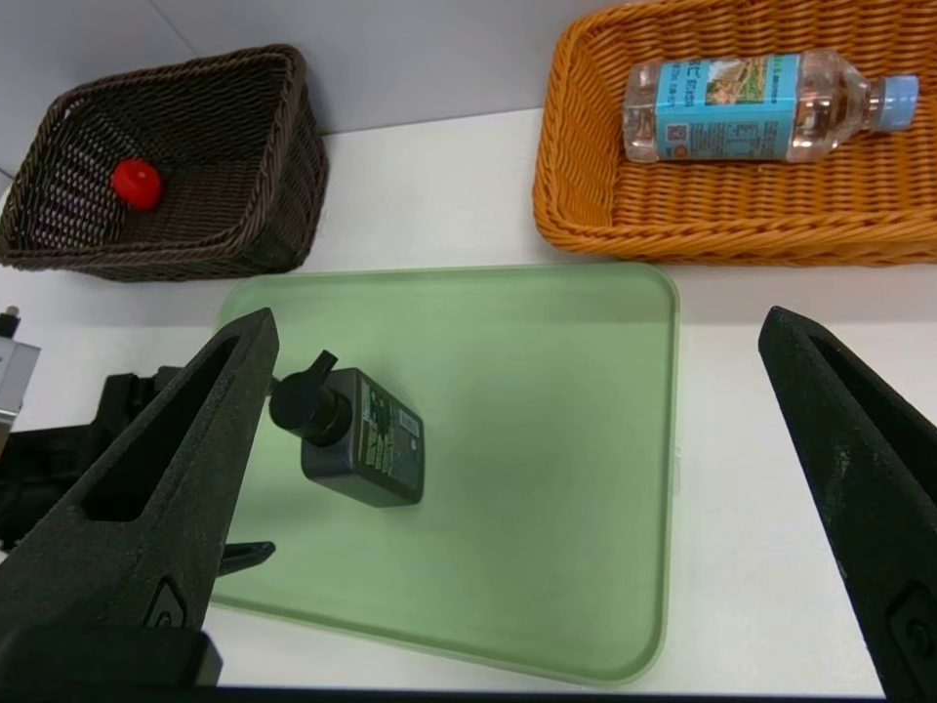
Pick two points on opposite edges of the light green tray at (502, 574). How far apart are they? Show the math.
Physical size ~ 27.3 cm
Opposite edges: (441, 652), (450, 269)
Apparent size = sqrt((450 - 441)**2 + (652 - 269)**2) = 383 px
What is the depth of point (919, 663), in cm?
7.0
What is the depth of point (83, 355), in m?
0.617
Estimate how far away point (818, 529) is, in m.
0.351
